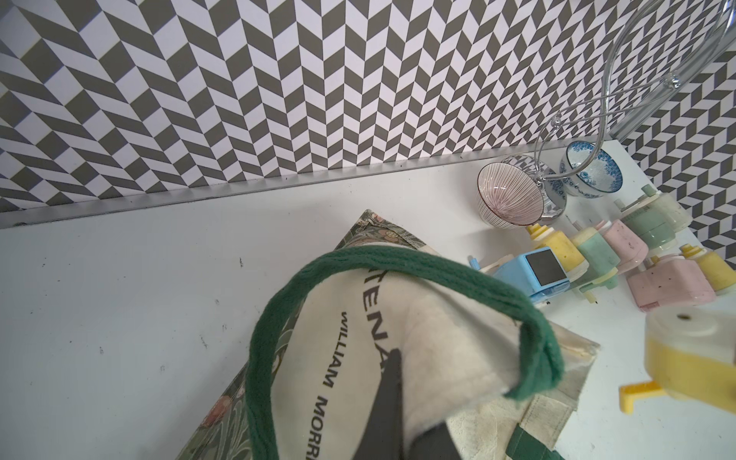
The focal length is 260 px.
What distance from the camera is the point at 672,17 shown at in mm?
444

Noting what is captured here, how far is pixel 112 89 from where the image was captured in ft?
0.862

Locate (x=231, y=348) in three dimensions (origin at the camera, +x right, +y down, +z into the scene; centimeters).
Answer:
(-17.5, 11.7, 29.7)

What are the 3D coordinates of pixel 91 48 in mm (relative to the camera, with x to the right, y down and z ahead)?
(-266, -165, 235)

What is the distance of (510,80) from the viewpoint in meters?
0.435

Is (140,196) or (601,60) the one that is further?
(601,60)

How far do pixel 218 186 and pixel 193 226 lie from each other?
7.1cm

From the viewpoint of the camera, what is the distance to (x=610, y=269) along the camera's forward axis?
36.4 centimetres

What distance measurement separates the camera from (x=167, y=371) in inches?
10.69

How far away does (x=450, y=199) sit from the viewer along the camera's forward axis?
48.6cm

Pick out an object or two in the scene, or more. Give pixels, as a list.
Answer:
- yellow pencil sharpener [693,358]

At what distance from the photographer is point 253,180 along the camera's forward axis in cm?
41.4

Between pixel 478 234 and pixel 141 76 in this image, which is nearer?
pixel 141 76

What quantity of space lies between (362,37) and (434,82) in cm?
13.3

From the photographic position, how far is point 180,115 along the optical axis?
305 millimetres

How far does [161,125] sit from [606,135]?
1.016m

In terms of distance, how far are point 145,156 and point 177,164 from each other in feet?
0.108

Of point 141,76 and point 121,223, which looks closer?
point 141,76
